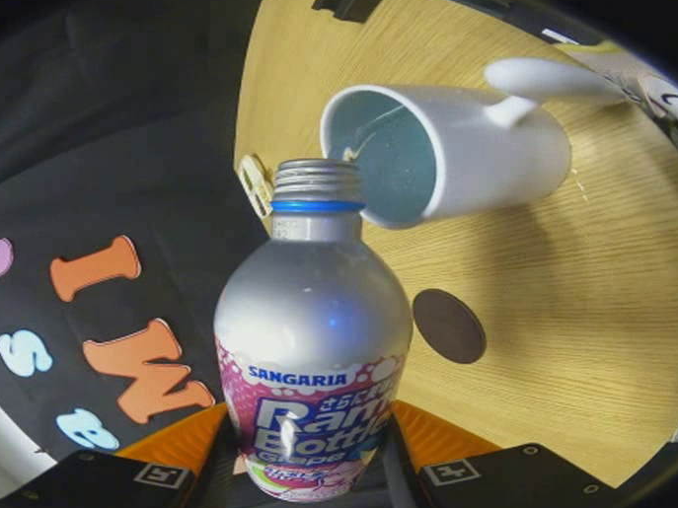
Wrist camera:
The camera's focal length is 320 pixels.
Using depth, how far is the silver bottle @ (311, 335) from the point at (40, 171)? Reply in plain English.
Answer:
The actual distance between the silver bottle @ (311, 335) and the point at (40, 171) is close to 88.5 centimetres.
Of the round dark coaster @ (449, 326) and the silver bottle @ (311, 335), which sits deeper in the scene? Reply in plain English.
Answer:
Of the round dark coaster @ (449, 326) and the silver bottle @ (311, 335), the more remote from the camera is the round dark coaster.
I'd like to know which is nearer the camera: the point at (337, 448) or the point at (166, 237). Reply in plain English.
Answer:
For the point at (337, 448) versus the point at (166, 237), closer to the camera is the point at (337, 448).
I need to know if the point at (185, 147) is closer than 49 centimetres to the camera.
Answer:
No.
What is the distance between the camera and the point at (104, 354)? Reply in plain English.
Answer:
By my estimate, the point at (104, 354) is 58.3 centimetres from the camera.
